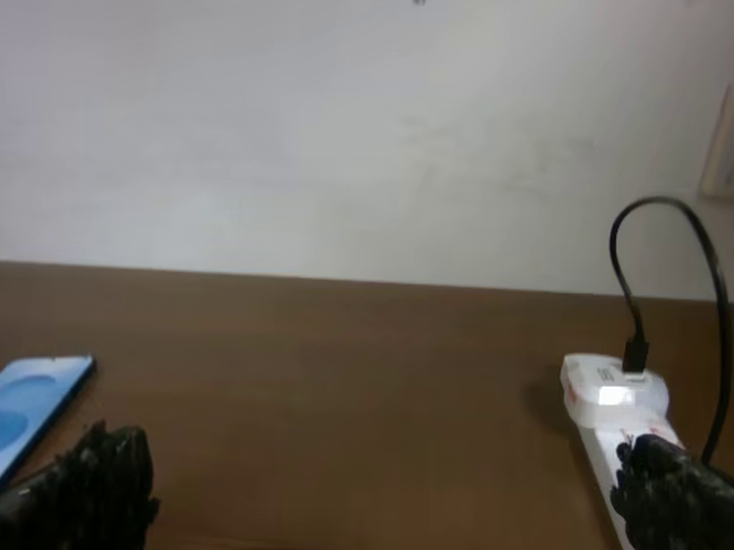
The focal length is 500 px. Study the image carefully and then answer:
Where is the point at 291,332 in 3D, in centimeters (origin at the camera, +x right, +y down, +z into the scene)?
(-7.9, 6.1, 53.2)

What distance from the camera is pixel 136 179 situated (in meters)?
0.632

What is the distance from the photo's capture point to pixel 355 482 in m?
0.348

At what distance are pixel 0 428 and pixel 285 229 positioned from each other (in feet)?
1.155

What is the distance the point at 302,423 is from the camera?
403mm

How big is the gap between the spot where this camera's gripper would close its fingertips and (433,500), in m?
0.269

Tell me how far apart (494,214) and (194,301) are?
0.374m

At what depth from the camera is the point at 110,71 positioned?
1.906 feet

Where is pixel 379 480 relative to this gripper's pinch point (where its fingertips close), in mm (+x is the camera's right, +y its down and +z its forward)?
(5, 110, 255)

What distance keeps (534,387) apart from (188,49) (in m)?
0.512

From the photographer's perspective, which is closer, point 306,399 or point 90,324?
point 306,399

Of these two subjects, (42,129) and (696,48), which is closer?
(696,48)

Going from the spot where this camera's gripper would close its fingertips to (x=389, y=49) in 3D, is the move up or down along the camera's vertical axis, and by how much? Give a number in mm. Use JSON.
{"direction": "up", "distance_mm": 280}

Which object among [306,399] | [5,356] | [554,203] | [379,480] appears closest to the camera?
[379,480]

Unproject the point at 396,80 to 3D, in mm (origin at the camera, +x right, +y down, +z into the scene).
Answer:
(34, -217, 549)

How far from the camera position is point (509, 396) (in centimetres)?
43.5

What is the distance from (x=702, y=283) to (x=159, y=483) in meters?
0.641

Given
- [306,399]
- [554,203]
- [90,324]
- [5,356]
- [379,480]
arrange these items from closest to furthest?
[379,480], [306,399], [5,356], [90,324], [554,203]

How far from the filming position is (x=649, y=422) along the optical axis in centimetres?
34.9

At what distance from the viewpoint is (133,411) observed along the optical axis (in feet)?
1.359

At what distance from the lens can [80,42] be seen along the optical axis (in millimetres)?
572

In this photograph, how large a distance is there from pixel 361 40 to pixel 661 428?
46.7 centimetres

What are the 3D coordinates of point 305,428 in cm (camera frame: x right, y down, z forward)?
(-4.8, 12.2, 39.7)

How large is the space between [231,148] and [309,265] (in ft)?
0.564

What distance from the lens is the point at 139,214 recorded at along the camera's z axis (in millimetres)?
652

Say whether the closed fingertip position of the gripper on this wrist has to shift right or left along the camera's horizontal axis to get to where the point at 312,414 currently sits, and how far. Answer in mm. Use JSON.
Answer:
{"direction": "left", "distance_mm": 49}

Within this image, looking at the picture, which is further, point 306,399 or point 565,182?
point 565,182
